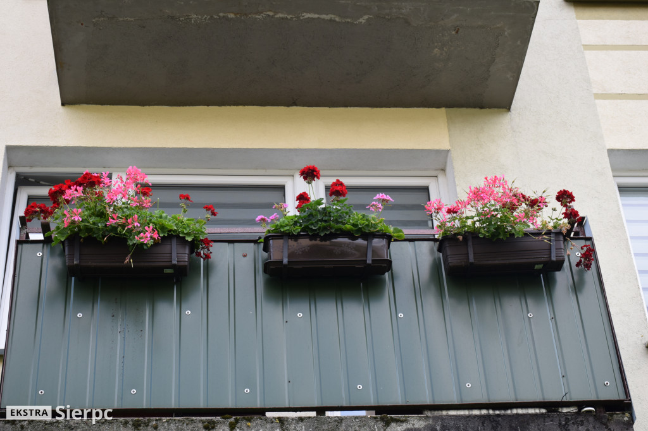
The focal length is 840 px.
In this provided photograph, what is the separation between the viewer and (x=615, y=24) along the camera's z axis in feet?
23.1

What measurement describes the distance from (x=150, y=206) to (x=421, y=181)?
7.91 ft

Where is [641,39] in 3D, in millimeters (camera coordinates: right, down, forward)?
(2655, -1472, 6980)

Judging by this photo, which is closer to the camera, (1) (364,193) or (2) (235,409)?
(2) (235,409)

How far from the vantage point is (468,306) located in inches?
200

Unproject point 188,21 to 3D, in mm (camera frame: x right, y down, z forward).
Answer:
(-948, -1354, 5836)

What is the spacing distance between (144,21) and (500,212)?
9.10 feet

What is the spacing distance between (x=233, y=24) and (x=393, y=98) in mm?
1427

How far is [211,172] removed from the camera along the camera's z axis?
6.54 metres

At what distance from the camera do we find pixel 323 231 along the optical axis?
5.00 meters

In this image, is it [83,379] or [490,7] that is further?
[490,7]

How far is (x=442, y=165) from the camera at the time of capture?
21.7ft

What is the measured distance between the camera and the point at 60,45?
5914 mm

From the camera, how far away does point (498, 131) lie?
652 centimetres

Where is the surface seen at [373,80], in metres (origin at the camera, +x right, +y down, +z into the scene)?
(0.37, -1.03, 6.36)

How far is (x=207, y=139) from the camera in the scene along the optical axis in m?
6.31

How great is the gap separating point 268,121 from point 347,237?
174 centimetres

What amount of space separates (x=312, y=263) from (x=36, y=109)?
2.69 meters

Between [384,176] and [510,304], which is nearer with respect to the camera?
[510,304]

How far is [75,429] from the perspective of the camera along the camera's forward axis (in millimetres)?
4348

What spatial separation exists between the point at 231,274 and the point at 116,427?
116 cm
